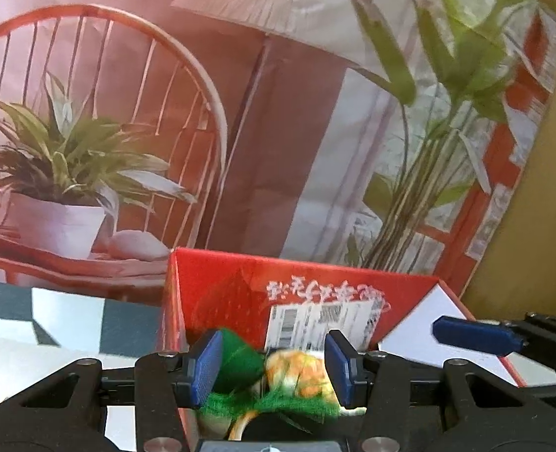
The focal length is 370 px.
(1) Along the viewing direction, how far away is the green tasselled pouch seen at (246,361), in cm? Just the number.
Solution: 29.0
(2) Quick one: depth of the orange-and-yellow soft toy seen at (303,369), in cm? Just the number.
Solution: 28.7
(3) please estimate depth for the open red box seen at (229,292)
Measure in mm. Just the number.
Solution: 325
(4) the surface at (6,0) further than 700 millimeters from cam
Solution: Nope.
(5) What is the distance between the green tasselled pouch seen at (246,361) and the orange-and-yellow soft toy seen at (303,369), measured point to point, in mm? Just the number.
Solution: 48
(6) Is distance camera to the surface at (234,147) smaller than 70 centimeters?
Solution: Yep.
